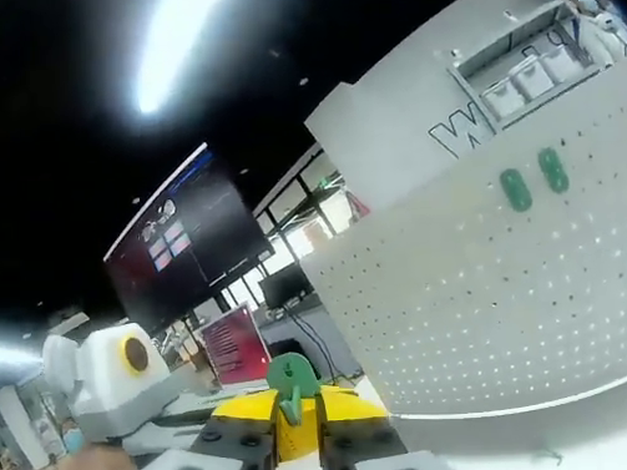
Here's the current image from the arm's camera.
How far into the scene is the large dark wall screen @ (186, 254), counting from the camera?
1: 111 cm
2: 65 cm
2: 65 cm
Of point (489, 400) and the smaller red-lit display @ (233, 345), which one is farther from the camera?
1: the smaller red-lit display @ (233, 345)
2: point (489, 400)
1: the smaller red-lit display @ (233, 345)
Point (114, 303) — depth?
1: 432 cm
2: 260 cm
1: 432 cm
What's the distance to point (363, 84) from the camera position?
1: 76 cm
2: 140 cm
3: 259 cm
4: 481 cm
3: 259 cm
Which of point (335, 130) and point (227, 52) is the camera farther from?
1: point (335, 130)
2: point (227, 52)
1: point (335, 130)
